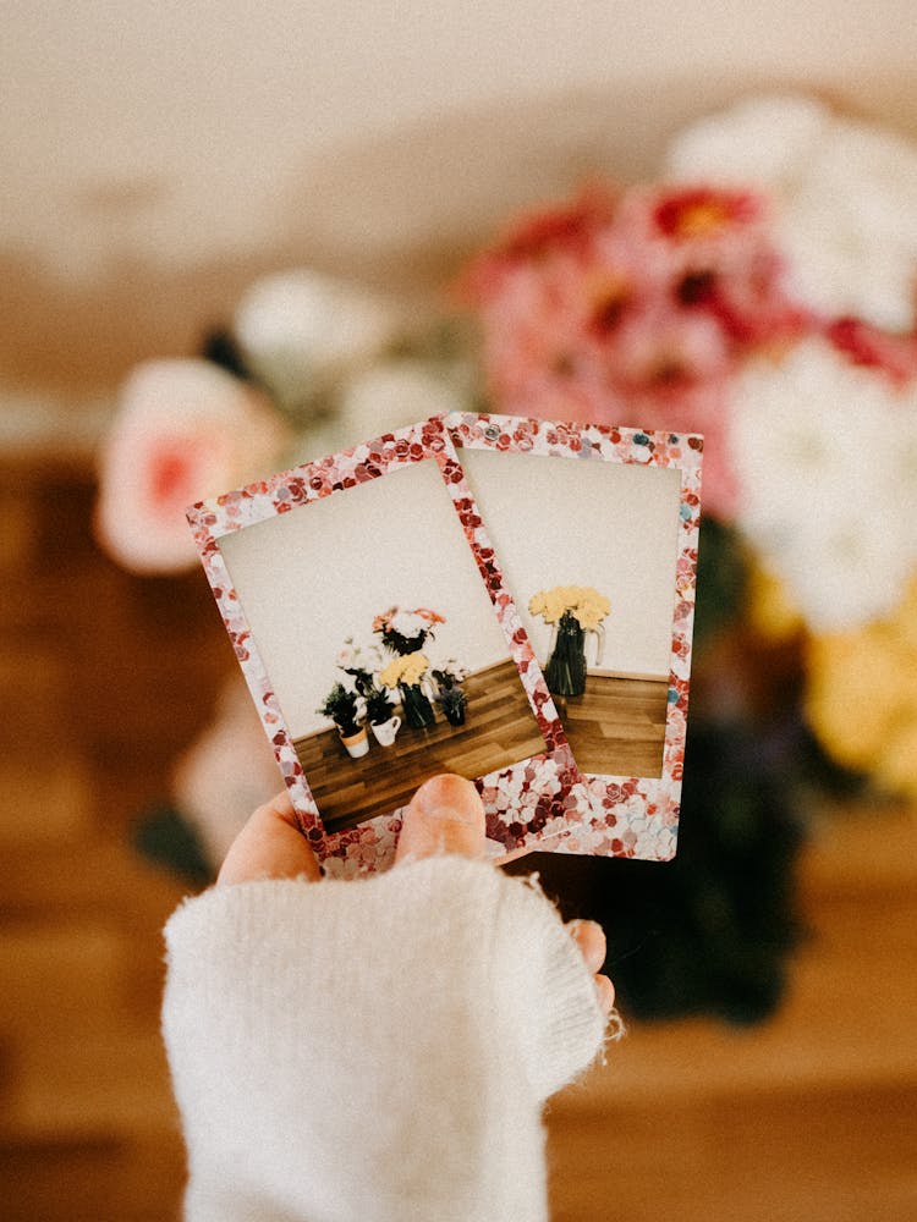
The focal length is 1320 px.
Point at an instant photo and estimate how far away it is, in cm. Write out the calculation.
Position in the image: (385, 647)
Edge pixels: (294, 474), (506, 852)
Size in the image = sqrt((506 - 294)^2 + (852 - 474)^2) = 433 px
Physical size: about 8.8 cm
Distance = focal length * physical size / size in the image = 1320 * 8.8 / 433 = 26.8 cm
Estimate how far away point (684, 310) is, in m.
0.268
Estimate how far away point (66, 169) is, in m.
0.286
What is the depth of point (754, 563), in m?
0.291
